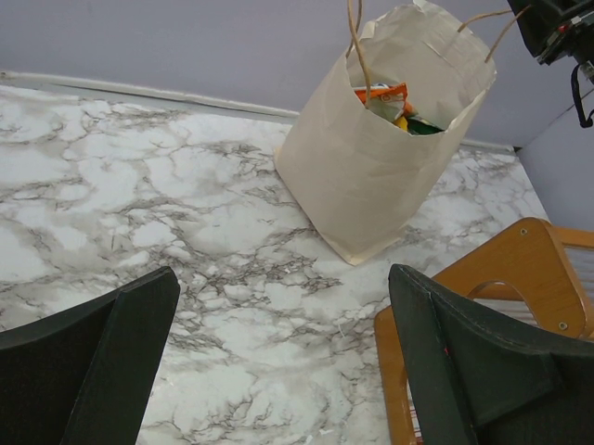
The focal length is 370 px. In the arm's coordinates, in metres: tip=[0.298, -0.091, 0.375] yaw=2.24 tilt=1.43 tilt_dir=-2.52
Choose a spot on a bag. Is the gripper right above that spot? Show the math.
Bag: pixel (357, 173)
Going straight down, the gripper lands at: (200, 388)
Offset right in the picture ~ 0.133 m
Offset up in the picture ~ 0.208 m
Picture right, in the arm's axes = (cos(yaw), sin(yaw)) = (cos(2.24), sin(2.24)) = (-0.620, 0.784)
Picture up, in the arm's axes = (-sin(yaw), cos(yaw)) = (-0.784, -0.620)
Move = offset right * picture right + offset up * picture up = 0.133 * (-0.620, 0.784) + 0.208 * (-0.784, -0.620) = (-0.246, -0.025) m
Target = tip + move = (0.298, -0.091) + (-0.246, -0.025) = (0.052, -0.116) m
Length of the move = sqrt((-0.246)**2 + (-0.025)**2) = 0.247 m
Lined up (within 0.02 m)? 0.247 >= 0.02, so no
